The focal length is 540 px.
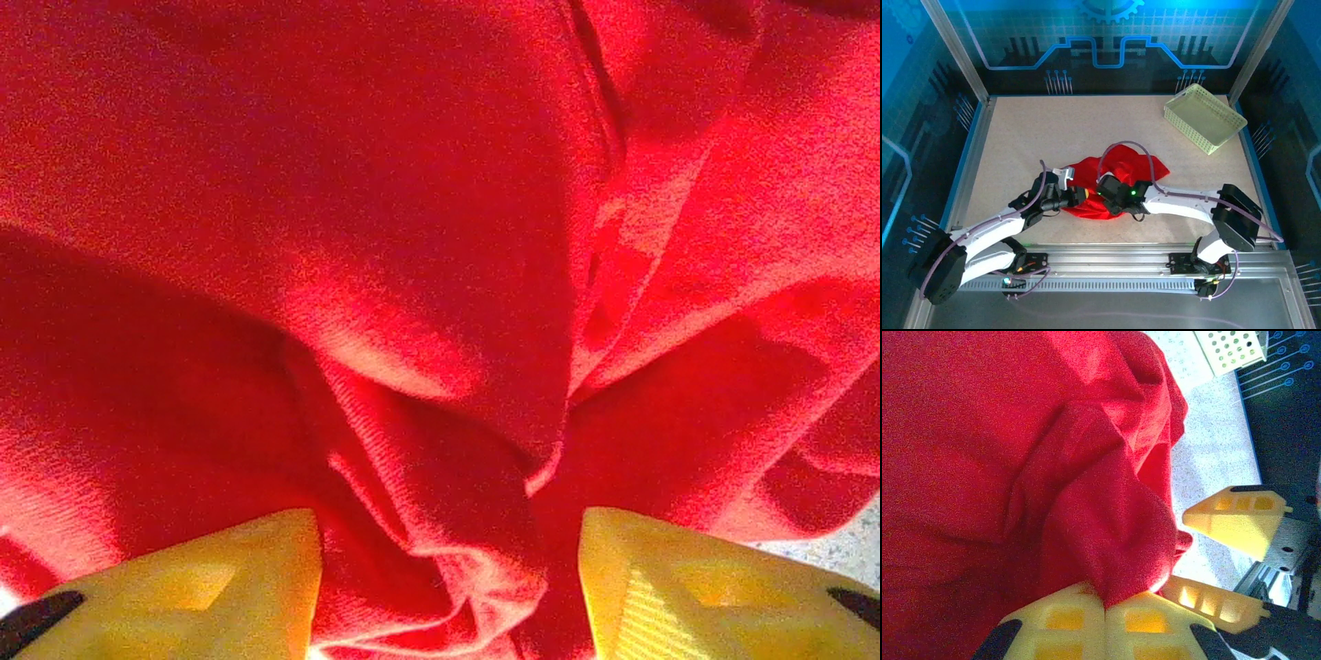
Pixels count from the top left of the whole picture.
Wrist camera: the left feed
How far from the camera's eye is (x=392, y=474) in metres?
0.084

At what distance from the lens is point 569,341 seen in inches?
3.90

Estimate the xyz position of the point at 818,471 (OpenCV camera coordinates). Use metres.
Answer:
(0.106, 0.039, 0.150)

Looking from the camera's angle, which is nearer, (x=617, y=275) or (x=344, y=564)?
(x=344, y=564)

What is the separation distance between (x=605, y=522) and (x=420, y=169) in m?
0.063

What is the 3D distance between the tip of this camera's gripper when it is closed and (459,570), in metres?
0.007

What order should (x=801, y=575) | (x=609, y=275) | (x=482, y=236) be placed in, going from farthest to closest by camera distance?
(x=609, y=275) → (x=482, y=236) → (x=801, y=575)

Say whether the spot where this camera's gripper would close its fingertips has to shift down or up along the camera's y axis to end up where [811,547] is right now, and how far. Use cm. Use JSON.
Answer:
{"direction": "down", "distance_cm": 3.4}

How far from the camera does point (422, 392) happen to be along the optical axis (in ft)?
0.279

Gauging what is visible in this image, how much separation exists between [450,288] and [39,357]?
0.063 meters

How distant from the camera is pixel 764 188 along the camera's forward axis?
0.328ft

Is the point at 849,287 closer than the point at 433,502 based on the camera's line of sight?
No

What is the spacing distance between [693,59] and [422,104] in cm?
4.8

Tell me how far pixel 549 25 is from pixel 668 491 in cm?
10.0

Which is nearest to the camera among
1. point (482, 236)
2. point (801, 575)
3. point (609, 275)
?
point (801, 575)

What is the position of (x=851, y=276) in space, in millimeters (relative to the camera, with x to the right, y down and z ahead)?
(84, -12, 109)

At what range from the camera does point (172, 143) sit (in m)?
0.075

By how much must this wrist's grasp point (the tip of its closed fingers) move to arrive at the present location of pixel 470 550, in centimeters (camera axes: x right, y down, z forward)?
(0.3, 0.0, -0.7)

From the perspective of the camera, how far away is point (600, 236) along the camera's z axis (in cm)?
10.8

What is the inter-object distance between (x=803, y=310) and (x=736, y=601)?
0.242ft

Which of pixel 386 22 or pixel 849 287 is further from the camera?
pixel 849 287

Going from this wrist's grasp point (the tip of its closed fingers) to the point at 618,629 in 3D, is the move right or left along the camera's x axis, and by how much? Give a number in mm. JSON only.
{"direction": "right", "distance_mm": 24}

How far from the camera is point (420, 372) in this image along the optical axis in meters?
0.083

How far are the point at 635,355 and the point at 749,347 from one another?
2.7 cm

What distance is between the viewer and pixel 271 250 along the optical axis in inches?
3.04

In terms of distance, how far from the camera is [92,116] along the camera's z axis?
0.236ft

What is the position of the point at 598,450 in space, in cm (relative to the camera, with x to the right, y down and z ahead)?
(3.9, 2.8, 13.2)
